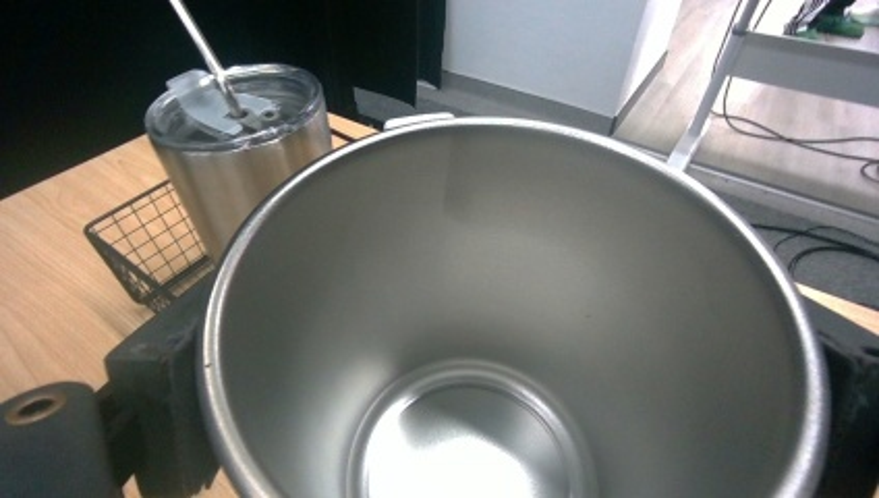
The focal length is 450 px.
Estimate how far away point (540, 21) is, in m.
1.648
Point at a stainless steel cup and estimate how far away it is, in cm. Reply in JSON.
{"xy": [227, 158], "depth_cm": 20.5}
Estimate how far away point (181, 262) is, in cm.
37.6
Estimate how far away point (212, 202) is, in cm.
21.9
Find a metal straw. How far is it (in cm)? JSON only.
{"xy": [218, 71], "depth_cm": 22.6}
